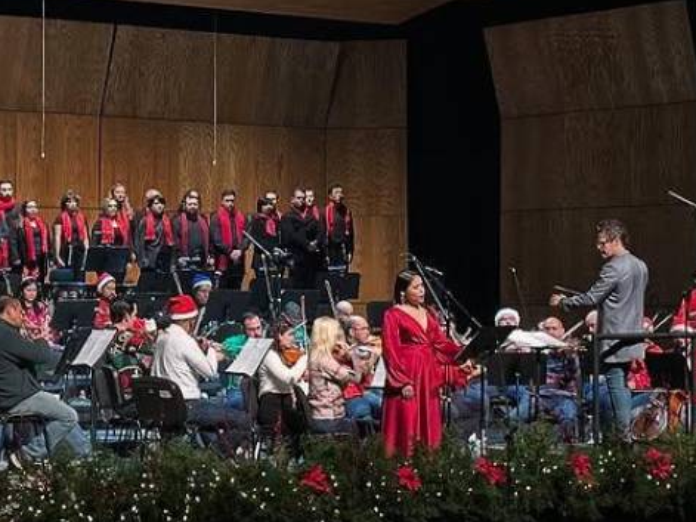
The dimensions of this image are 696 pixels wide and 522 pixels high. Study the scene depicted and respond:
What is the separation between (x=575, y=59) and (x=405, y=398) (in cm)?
1112

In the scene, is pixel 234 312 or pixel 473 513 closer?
pixel 473 513

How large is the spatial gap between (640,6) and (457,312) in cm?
414

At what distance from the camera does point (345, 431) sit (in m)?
11.8

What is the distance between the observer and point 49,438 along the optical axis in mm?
10822

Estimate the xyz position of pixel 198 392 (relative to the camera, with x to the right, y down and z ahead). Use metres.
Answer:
(-1.01, 0.89, 12.38)

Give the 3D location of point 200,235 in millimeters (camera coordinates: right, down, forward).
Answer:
(-1569, -266, 19420)

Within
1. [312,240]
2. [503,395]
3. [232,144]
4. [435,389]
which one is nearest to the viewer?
[435,389]

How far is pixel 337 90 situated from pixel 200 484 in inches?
647

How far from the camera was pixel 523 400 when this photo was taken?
12912 mm

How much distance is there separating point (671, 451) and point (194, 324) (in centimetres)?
681

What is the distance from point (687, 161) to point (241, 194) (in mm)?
5916

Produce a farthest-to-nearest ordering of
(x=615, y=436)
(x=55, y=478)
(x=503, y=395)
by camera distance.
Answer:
(x=503, y=395)
(x=615, y=436)
(x=55, y=478)

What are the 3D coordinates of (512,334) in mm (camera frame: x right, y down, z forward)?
(940, 425, 10681)

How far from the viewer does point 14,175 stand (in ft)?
70.4

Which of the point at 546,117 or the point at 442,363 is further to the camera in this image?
the point at 546,117

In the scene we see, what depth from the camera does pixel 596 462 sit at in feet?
27.1

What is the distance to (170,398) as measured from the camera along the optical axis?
10819 millimetres

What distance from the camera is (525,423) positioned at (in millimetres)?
11815

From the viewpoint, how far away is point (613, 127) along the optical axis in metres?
20.5

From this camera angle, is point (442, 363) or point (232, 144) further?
point (232, 144)

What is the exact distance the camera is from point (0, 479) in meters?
7.33

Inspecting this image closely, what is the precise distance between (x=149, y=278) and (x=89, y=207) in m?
4.32
